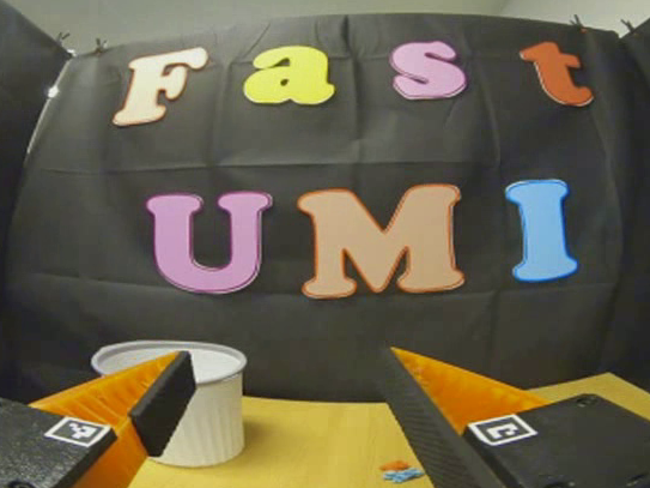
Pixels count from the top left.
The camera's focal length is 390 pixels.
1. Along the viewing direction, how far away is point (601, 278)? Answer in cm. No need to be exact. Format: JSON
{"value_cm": 55}
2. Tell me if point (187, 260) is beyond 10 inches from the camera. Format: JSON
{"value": true}
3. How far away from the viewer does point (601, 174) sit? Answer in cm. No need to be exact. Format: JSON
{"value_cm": 54}
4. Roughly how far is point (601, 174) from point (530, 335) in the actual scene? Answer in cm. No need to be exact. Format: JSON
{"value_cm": 34}
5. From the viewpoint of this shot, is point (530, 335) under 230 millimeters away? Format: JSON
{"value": false}
